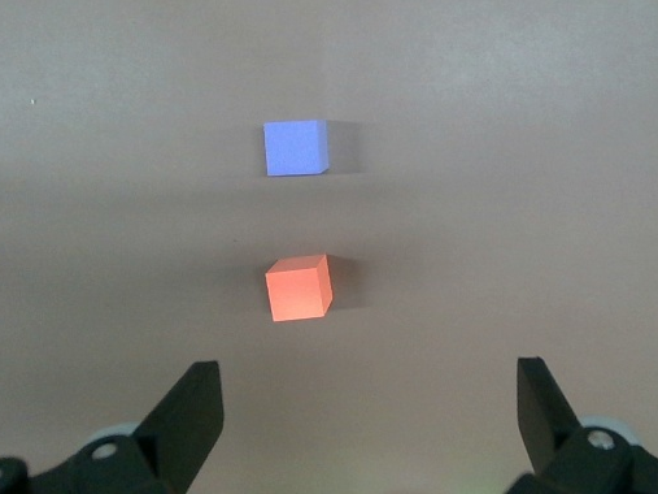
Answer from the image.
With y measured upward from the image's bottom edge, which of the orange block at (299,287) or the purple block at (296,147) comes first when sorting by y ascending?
The orange block
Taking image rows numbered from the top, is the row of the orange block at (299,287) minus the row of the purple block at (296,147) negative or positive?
Positive
